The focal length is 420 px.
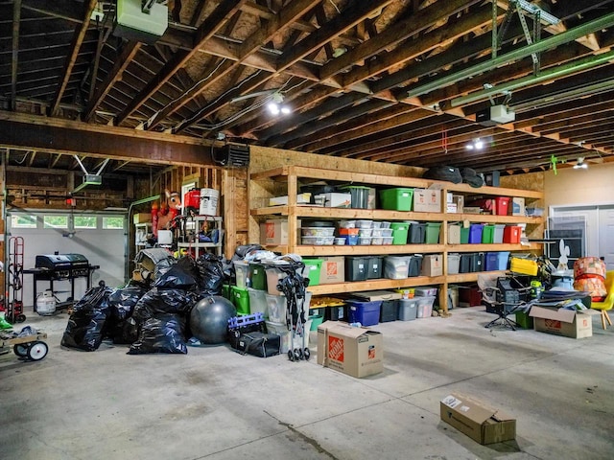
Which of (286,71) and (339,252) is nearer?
(286,71)

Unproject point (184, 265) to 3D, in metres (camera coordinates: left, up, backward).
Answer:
(1.69, -0.50, -5.79)

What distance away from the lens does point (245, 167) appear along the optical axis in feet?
22.5

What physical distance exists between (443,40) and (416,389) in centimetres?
298

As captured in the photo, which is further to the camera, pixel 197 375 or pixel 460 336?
pixel 460 336

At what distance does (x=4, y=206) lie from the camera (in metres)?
7.57

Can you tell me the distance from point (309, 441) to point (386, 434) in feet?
1.78

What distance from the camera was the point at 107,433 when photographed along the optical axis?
9.57ft

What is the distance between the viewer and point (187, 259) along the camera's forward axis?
5926 mm

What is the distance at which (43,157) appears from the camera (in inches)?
349

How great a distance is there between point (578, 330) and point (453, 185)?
3.32 metres

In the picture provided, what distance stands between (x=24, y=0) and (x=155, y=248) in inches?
173

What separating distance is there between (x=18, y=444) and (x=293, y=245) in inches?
151

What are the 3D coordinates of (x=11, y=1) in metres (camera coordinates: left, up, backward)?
(2.06, 1.59, -2.91)

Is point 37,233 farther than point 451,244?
Yes

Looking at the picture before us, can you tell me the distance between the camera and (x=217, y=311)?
204 inches

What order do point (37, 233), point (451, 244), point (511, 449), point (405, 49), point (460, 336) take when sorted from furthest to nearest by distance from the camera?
point (37, 233) → point (451, 244) → point (460, 336) → point (405, 49) → point (511, 449)

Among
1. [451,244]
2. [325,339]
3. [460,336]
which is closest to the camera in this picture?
[325,339]

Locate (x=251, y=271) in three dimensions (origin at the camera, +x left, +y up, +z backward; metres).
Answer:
(0.74, -0.56, -5.63)

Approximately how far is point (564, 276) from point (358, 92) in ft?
17.7

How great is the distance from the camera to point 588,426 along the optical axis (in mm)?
3053

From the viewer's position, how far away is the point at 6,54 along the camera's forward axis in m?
3.81

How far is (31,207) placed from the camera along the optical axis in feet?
30.8
